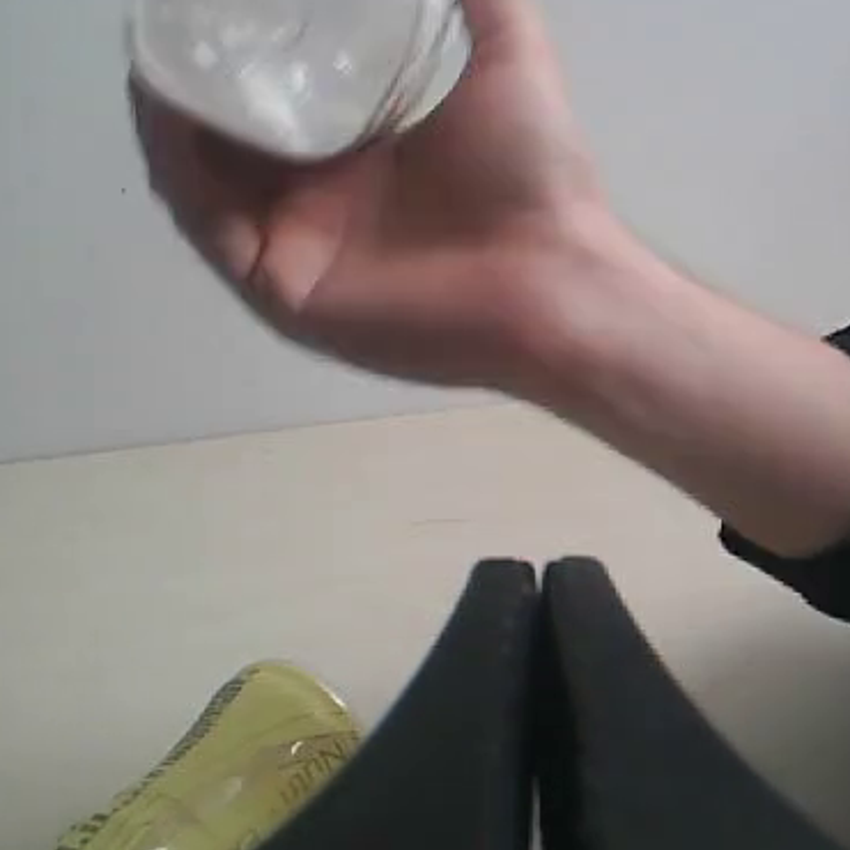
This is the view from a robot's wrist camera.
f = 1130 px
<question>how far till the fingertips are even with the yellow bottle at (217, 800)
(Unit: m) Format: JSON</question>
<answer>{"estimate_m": 0.173}</answer>
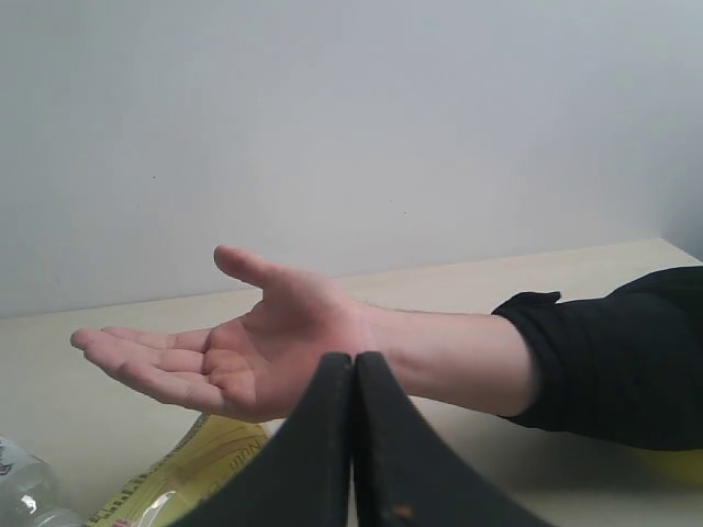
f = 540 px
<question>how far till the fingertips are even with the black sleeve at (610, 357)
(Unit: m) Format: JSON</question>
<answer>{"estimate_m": 0.161}</answer>
